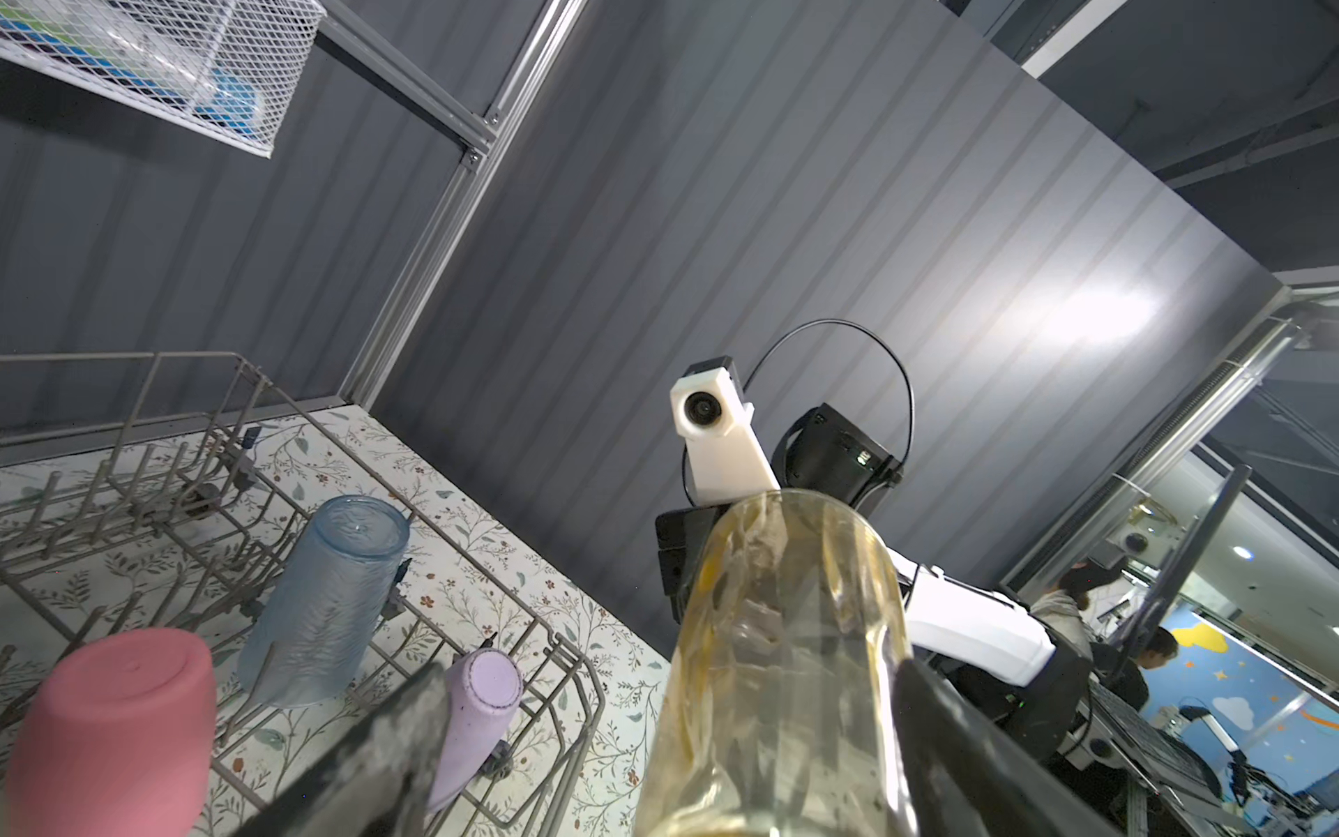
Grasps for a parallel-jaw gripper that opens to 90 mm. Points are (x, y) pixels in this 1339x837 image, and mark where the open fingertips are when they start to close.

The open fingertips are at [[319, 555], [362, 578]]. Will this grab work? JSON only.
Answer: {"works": false, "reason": "too_narrow"}

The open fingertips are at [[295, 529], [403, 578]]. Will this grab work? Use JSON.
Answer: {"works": true}

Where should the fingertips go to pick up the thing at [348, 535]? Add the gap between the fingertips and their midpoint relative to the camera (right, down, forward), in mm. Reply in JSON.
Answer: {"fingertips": [[277, 543], [404, 587]], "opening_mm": 90, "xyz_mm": [-247, 104, 354]}

